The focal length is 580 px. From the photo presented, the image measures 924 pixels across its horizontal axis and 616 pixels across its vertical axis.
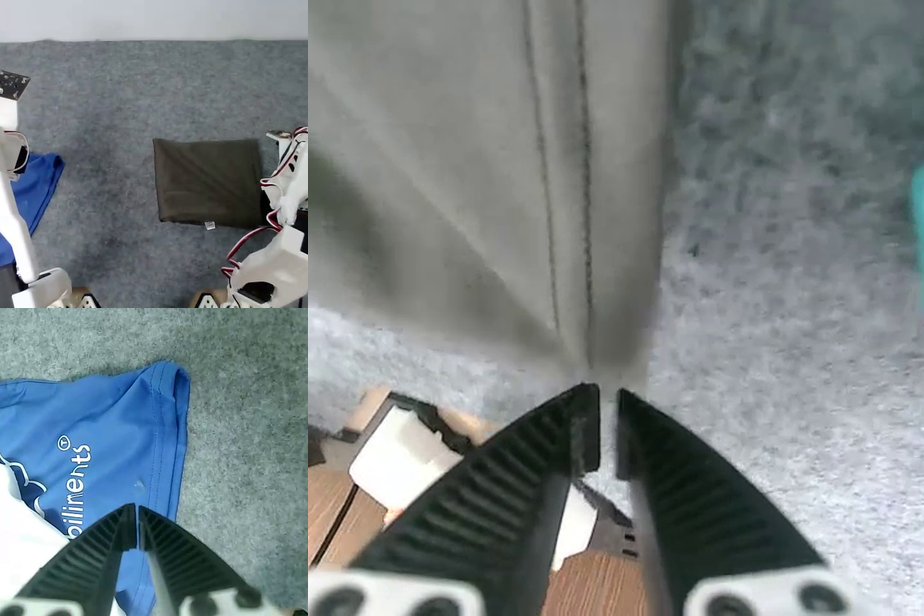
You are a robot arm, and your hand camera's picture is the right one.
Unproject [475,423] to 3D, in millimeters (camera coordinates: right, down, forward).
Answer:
(-57, 46, 237)

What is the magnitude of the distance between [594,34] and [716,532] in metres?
0.09

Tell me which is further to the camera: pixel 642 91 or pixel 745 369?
pixel 745 369

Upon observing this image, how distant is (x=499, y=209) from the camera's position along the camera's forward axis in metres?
0.14

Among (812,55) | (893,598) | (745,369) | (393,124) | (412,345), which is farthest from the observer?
(893,598)

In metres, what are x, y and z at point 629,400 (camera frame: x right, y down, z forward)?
(0.003, 0.021, 0.130)

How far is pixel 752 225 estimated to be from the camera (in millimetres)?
130

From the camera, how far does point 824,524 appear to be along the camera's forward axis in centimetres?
20.9

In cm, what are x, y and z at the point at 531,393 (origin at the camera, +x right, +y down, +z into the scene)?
(-2.9, 3.0, 20.3)

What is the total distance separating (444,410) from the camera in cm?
23.7

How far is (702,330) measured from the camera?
0.520ft

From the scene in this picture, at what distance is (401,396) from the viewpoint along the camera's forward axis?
0.760 feet

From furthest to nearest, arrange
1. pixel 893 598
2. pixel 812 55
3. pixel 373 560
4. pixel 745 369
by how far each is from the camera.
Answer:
1. pixel 893 598
2. pixel 745 369
3. pixel 812 55
4. pixel 373 560

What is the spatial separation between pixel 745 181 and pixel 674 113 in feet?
0.07

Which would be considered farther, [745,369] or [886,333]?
[745,369]

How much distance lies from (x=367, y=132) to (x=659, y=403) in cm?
11.3

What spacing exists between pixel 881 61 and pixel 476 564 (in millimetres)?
104

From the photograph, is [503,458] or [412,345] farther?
[412,345]

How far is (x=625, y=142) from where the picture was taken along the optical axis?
0.12 m

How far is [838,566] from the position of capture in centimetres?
22.9

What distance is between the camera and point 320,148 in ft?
0.45

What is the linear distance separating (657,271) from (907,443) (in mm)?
92
